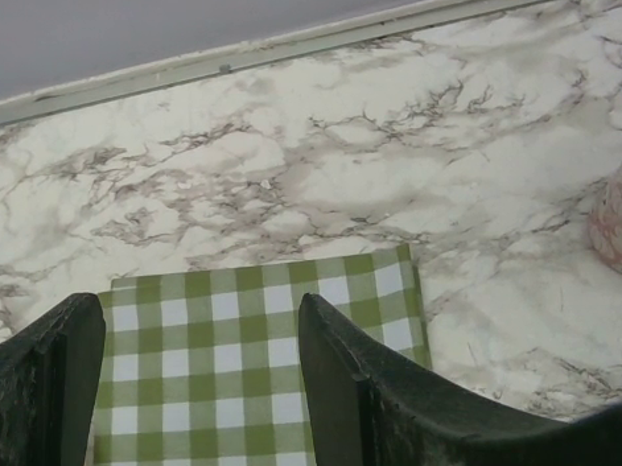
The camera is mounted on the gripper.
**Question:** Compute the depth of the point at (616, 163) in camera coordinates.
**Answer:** 52.9 centimetres.

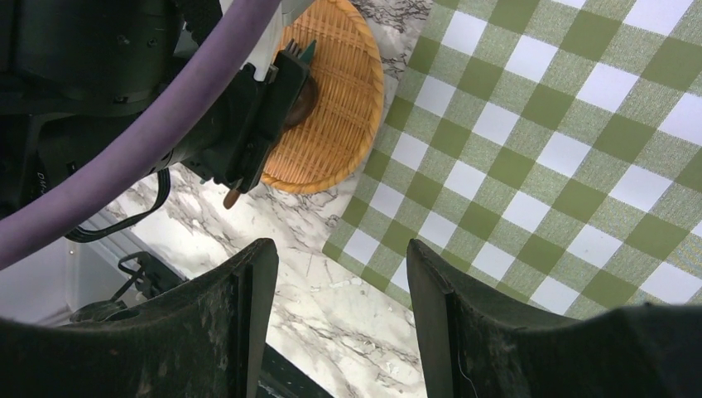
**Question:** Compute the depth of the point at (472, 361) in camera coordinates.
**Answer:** 6.5 centimetres.

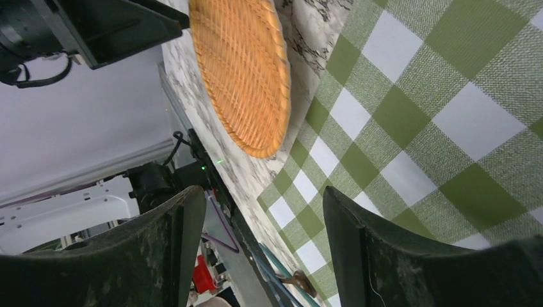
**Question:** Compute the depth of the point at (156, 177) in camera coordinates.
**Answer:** 49.2 centimetres.

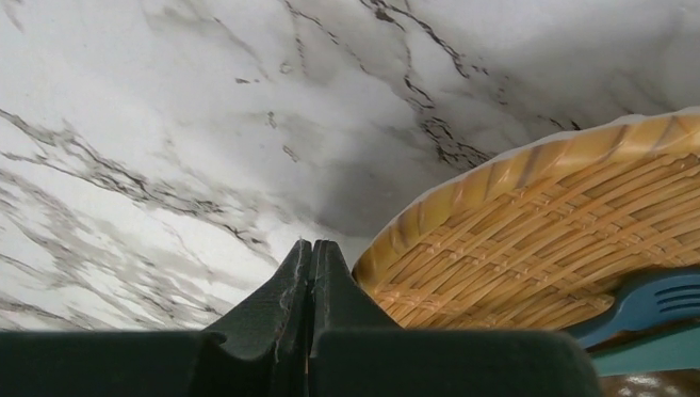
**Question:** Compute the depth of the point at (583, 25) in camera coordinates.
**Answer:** 9.6 centimetres.

